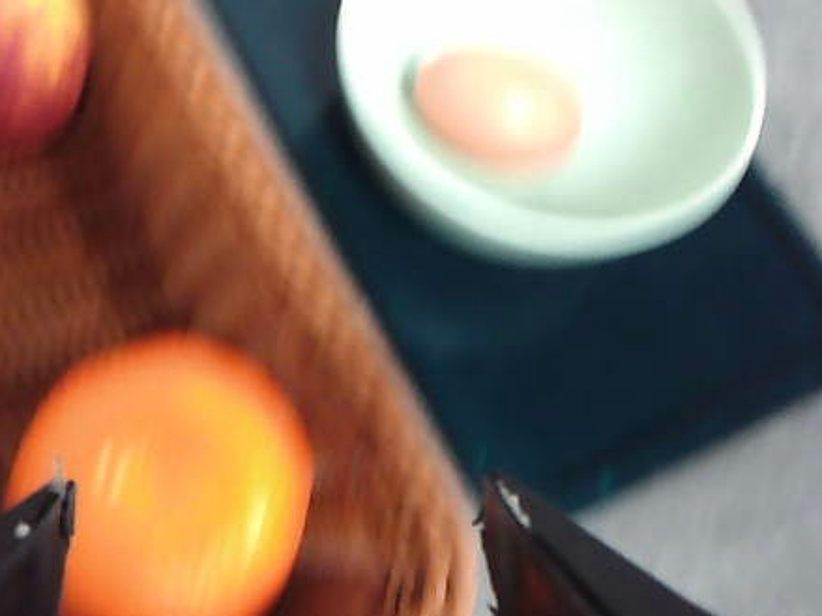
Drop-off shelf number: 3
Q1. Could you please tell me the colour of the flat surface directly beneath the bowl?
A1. It is dark navy blue.

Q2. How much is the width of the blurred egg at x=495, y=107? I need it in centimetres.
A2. 6.4

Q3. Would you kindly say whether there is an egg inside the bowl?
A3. Yes, there is.

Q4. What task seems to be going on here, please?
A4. The gripper seems to be reaching to pick up the round orange fruit from the basket.

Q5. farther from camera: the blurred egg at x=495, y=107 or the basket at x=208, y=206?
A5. blurred egg

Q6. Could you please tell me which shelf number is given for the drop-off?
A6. The drop-off shelf is number 3.

